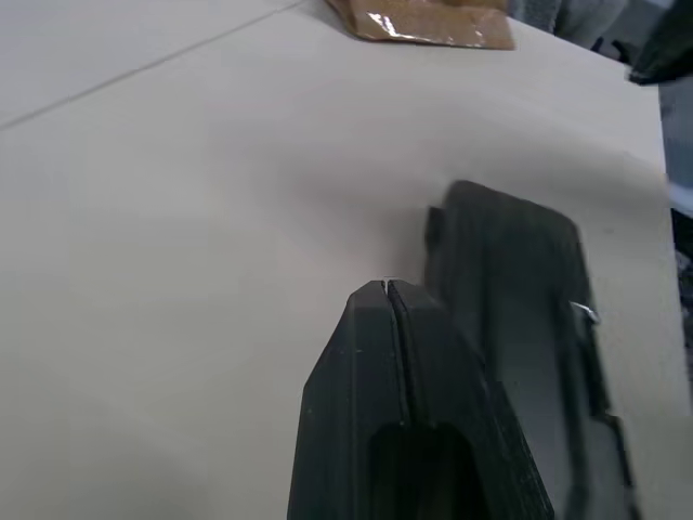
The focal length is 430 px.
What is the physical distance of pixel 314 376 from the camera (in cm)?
6.9

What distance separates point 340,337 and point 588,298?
18.9 cm

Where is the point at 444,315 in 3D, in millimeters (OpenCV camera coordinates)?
(17, 9, 74)

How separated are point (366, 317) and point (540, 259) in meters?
0.176

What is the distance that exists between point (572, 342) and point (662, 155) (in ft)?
1.094

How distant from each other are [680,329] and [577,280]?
9.5 centimetres

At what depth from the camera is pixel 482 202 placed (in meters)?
0.236

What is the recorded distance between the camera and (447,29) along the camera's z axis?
46.1 cm

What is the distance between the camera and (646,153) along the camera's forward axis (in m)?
0.403

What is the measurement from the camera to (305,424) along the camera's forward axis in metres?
0.062

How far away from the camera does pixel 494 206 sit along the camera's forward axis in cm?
23.6

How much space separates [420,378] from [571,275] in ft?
0.620

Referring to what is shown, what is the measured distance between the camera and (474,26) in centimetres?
48.4

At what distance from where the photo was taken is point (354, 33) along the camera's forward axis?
1.377 ft

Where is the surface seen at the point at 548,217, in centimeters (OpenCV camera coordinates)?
(11.5, -2.6, 24.2)

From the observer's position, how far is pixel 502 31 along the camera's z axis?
1.636ft

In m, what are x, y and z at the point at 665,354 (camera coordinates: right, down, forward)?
(0.177, 0.052, 0.233)
